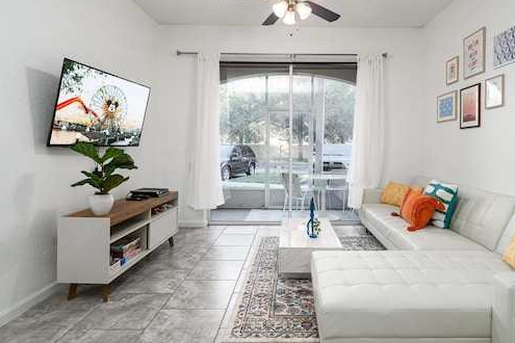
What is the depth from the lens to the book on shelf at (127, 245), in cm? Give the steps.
Edges: (110, 247), (140, 240)
Actual size across the line of sight ~ 27.6 cm
Size in pixels = sqrt((140 - 110)**2 + (247 - 240)**2) = 31 px
Focal length ~ 300 px
Depth = focal length * actual size / size in pixels = 300 * 27.6 / 31 = 267.1 cm
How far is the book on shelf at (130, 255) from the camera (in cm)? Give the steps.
Edges: (119, 262), (139, 245)
Actual size across the line of sight ~ 22.2 cm
Size in pixels = sqrt((139 - 119)**2 + (262 - 245)**2) = 26 px
Depth = focal length * actual size / size in pixels = 300 * 22.2 / 26 = 256.2 cm
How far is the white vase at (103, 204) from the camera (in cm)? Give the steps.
Edges: (88, 202), (114, 202)
Actual size across the line of sight ~ 19.7 cm
Size in pixels = 114 - 88 = 26 px
Depth = focal length * actual size / size in pixels = 300 * 19.7 / 26 = 227.3 cm
